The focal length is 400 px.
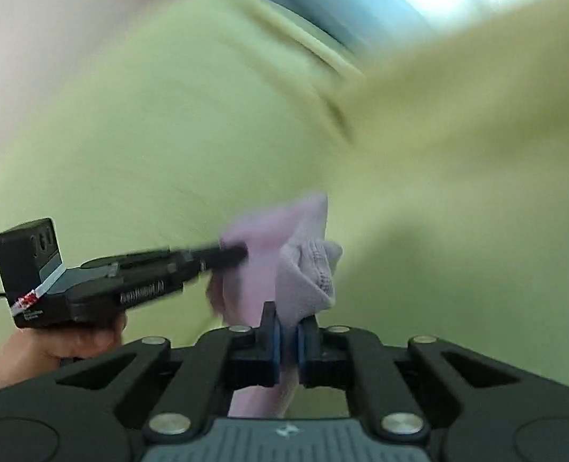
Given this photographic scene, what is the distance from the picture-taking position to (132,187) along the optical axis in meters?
0.570

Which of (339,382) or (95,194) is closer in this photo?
(339,382)

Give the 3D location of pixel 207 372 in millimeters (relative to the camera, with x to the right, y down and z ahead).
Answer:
(-16, 29, 77)

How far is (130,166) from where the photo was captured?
0.569 meters

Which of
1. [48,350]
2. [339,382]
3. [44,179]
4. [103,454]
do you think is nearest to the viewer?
[103,454]

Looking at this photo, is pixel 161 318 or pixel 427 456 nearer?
pixel 427 456

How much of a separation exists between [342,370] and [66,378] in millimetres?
65

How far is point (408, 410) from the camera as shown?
6.2 cm

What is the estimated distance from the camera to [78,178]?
53.6 cm

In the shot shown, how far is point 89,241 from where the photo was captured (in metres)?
0.541

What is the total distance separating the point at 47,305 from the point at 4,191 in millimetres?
367

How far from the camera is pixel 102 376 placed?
78 millimetres

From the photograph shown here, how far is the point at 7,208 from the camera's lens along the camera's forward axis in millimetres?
494

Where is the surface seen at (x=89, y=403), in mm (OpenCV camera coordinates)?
(-35, 31, 61)

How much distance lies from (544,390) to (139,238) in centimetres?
57.7

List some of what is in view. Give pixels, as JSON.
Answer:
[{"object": "pink garment", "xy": [300, 263]}]

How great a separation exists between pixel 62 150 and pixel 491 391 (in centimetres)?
61.4

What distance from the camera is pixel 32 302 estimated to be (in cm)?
25.2
